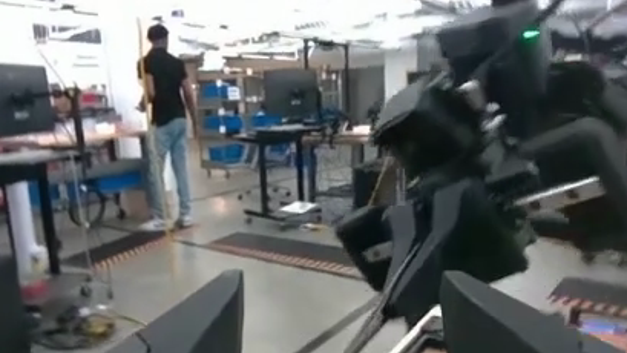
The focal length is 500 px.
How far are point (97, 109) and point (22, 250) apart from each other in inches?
86.88

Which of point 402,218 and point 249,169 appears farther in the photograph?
point 249,169

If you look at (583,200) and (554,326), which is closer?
(554,326)

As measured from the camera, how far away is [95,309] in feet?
9.481

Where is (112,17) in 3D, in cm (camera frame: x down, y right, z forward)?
(-162.7, -206.8, 511.9)

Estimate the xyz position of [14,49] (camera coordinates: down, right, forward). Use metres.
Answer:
(-1.187, -2.812, 4.620)

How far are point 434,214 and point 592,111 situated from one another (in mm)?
153

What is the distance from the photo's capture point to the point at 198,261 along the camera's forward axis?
3722 millimetres

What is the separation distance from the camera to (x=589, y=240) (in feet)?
0.816

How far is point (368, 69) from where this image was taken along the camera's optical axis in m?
5.721

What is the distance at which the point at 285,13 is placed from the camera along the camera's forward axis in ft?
18.227

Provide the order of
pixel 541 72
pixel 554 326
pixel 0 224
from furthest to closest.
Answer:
pixel 0 224 > pixel 541 72 > pixel 554 326

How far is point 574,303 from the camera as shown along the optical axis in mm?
2739

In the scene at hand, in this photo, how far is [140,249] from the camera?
4075 mm

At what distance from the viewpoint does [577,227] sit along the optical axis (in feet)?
0.837

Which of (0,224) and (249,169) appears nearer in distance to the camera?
(0,224)

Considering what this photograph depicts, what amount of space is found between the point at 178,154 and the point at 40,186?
163.2cm

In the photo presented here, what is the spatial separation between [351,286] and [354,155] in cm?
208.0

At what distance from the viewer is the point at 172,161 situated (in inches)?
183.55

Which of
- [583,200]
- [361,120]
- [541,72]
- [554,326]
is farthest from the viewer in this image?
[361,120]

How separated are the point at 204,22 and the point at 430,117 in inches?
219.20

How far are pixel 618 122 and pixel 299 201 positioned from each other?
4611 millimetres

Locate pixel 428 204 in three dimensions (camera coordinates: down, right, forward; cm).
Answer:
(1.7, 6.9, 30.1)
